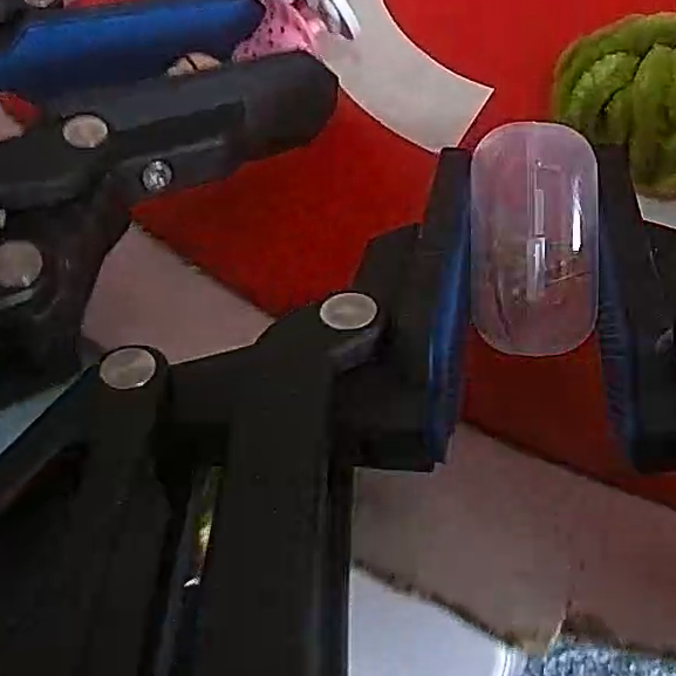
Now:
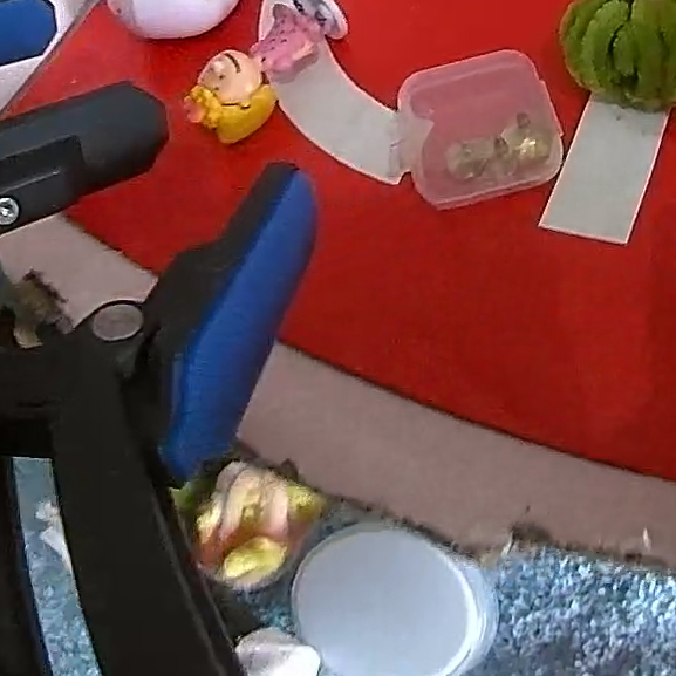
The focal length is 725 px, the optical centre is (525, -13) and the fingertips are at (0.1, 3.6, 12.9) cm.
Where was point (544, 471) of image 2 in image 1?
[601, 518]
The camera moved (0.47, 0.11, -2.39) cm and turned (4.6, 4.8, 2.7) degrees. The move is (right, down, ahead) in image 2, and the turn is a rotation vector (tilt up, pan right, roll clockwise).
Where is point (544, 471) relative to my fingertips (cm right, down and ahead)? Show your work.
Match in image 1: (601, 518)
Lens distortion: too large to triangulate
Estimated depth ≈ 11.1 cm
Right of the camera ≈ 0.3 cm
Down from the camera ≈ 8.8 cm
From the fingertips = (right, down, depth) − fingertips = (0.3, 8.8, 11.1) − (0.1, 3.6, 12.9) = (0.2, 5.2, -1.8) cm
Is that point where the fingertips would close? no
